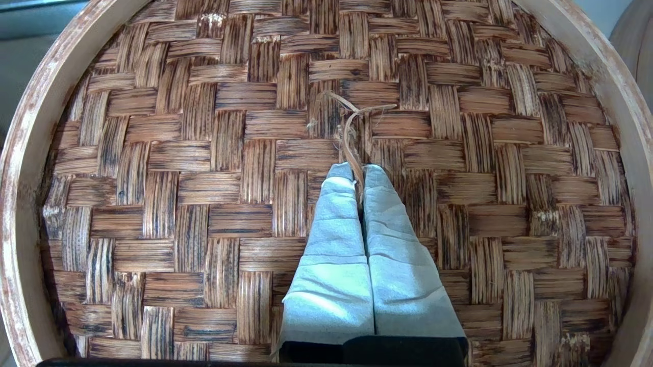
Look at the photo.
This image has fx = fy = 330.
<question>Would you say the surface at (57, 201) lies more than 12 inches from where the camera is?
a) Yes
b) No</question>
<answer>b</answer>
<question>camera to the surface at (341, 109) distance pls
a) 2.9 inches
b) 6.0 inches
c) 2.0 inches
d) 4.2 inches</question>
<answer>b</answer>
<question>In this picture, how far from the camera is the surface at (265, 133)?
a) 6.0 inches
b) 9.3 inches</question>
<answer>a</answer>
